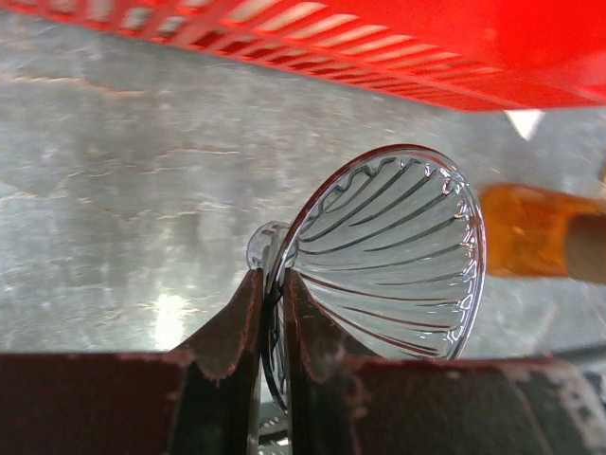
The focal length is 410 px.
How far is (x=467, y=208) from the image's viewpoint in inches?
6.60

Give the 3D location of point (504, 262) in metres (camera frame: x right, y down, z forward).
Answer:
(0.171, 0.030, 0.359)

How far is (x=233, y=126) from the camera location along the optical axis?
0.241 m

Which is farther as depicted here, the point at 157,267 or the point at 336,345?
the point at 157,267

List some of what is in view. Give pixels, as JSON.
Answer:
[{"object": "clear ribbed glass dripper", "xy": [387, 256]}]

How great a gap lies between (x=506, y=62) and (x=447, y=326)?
0.123 m

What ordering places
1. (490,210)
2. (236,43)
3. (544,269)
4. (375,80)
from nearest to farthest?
(236,43) → (375,80) → (544,269) → (490,210)

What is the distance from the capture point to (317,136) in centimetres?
27.6

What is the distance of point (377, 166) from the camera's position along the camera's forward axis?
142 mm

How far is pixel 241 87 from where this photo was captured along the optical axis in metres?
0.242

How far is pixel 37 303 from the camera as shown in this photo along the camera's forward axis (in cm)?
19.1

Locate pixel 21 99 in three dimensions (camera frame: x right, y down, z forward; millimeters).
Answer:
(-130, -60, 180)

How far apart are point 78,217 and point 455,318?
0.608 ft

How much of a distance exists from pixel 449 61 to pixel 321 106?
97 mm

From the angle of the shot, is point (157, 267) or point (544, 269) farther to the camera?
point (544, 269)

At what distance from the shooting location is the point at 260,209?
0.257m

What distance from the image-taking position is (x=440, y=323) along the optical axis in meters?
0.181

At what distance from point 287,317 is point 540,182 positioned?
431mm
